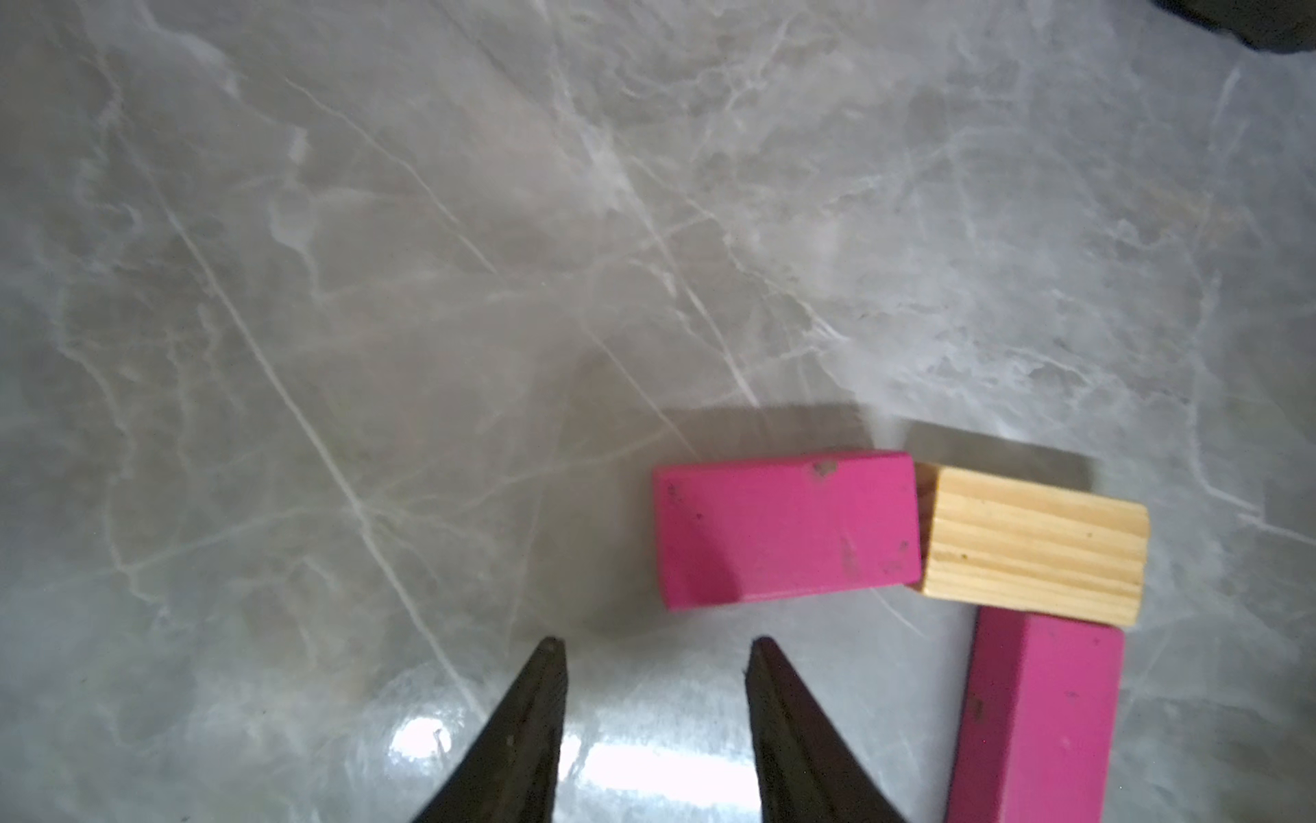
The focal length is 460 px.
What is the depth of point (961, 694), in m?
0.124
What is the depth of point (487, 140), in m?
0.111
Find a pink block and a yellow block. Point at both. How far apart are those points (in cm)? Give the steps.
Pink block: pixel (792, 527), depth ≈ 10.4 cm
Yellow block: pixel (1030, 546), depth ≈ 11.2 cm
Gap in the image plane ≈ 6.0 cm
Depth gap = 11.2 − 10.4 = 0.8 cm
Distance = √(gap in the image plane² + depth gap²) = √(6.0² + 0.8²) = 6.1 cm
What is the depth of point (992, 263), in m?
0.128
